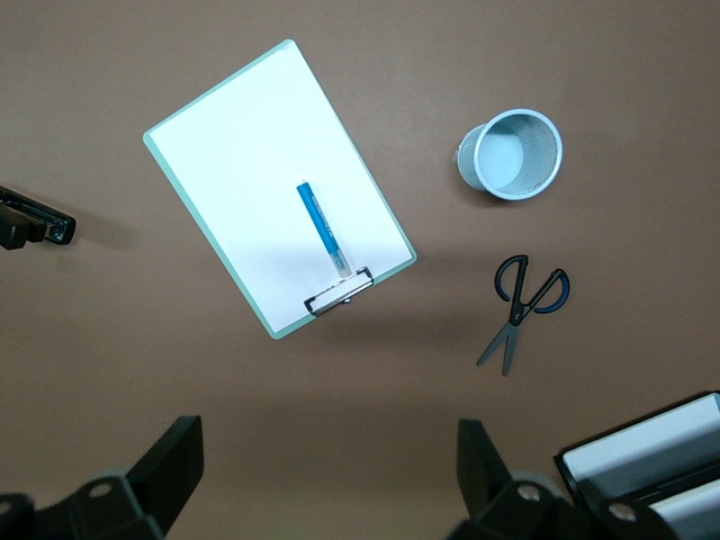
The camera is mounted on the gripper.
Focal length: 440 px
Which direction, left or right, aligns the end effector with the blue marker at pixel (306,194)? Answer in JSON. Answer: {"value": "left"}
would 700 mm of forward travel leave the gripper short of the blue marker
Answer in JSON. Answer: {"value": false}
